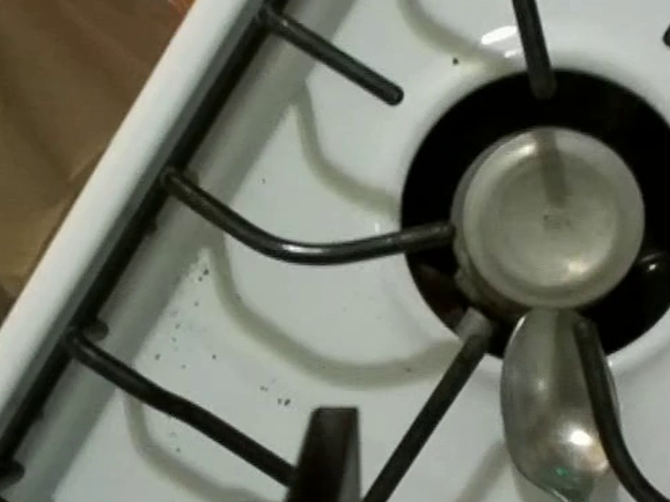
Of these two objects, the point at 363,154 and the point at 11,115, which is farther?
the point at 11,115

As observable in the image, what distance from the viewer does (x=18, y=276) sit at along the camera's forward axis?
0.467 metres

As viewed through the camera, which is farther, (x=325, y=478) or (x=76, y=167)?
(x=76, y=167)

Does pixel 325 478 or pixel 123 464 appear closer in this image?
pixel 325 478

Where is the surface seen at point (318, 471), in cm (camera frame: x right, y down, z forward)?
(-0.2, 3.0, 13.3)

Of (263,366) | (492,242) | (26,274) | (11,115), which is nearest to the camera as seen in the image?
(492,242)

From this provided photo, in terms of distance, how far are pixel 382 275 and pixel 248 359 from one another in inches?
2.20

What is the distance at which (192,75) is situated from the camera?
0.332m

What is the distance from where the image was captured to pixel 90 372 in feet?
1.167

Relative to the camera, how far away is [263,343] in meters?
0.351

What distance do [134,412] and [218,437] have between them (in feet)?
0.150

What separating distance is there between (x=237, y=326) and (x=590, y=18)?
0.159 meters

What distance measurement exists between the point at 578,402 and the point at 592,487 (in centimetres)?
2.9

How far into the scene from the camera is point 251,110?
34.7 cm

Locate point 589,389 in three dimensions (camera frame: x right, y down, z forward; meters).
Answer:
(0.074, 0.040, 0.283)

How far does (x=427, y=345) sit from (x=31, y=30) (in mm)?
342

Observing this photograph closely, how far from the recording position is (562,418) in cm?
30.0

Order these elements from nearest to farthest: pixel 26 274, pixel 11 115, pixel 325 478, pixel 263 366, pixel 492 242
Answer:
pixel 325 478 → pixel 492 242 → pixel 263 366 → pixel 26 274 → pixel 11 115

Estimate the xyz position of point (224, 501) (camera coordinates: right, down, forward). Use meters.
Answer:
(-0.040, 0.090, 0.357)

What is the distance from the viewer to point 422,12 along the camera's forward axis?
0.340 meters

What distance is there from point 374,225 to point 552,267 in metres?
0.063

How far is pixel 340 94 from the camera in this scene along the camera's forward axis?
0.345 m

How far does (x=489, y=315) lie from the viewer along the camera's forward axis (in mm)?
335
